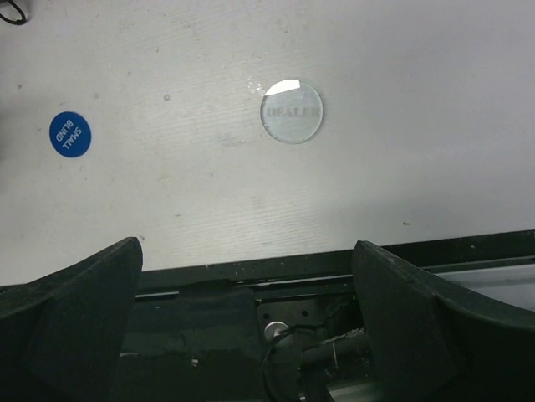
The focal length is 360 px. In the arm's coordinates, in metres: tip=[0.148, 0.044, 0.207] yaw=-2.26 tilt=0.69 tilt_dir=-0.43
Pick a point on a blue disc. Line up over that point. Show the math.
Blue disc: at (69, 130)
Spot straight below the gripper: (294, 175)
Gap right in the picture ≈ -0.238 m
Gap up in the picture ≈ 0.042 m
Picture right, in the arm's axes = (cos(yaw), sin(yaw)) = (cos(-2.26), sin(-2.26)) = (-0.636, -0.772)
Picture up, in the arm's axes = (-sin(yaw), cos(yaw)) = (0.772, -0.636)
Move = gap right * picture right + gap up * picture up = -0.238 * (-0.636, -0.772) + 0.042 * (0.772, -0.636) = (0.184, 0.157) m
Goal = tip + move = (0.148, 0.044) + (0.184, 0.157) = (0.332, 0.201) m
Distance to move = sqrt(0.184^2 + 0.157^2) = 0.242 m
Lined up before the move (within 0.02 m)? 0.242 >= 0.02, so no
